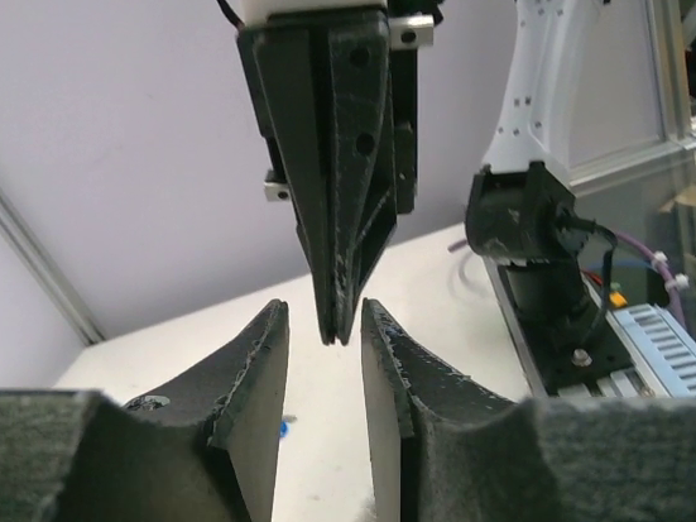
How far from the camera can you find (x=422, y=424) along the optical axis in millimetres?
61

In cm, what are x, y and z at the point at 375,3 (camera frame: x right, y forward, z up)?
(0.9, 16.2, 8.6)

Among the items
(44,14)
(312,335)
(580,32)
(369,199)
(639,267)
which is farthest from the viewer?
(44,14)

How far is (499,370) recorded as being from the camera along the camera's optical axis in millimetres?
449

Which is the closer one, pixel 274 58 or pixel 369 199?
pixel 274 58

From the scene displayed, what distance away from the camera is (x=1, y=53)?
0.692m

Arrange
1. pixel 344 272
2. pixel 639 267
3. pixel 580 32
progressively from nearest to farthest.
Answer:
pixel 344 272, pixel 580 32, pixel 639 267

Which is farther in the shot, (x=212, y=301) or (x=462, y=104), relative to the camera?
(x=212, y=301)

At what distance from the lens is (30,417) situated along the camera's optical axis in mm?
33

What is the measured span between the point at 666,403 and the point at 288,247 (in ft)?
2.583

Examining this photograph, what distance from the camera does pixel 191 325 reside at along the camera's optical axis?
2.549ft

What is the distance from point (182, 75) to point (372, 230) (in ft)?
1.890

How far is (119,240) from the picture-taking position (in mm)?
831

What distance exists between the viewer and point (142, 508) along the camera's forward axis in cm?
4.2

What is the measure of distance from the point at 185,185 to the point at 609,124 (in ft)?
2.072

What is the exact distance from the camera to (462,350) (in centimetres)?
49.0

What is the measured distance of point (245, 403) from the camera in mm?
73

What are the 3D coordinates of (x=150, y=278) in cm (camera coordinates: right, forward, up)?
(-34.9, 86.2, -3.1)

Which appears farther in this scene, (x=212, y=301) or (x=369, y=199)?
(x=212, y=301)

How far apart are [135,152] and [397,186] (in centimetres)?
63.6

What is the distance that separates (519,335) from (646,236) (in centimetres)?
18.9

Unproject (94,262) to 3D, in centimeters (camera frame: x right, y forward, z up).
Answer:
(-45.0, 85.6, -0.2)

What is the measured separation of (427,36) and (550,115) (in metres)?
0.257
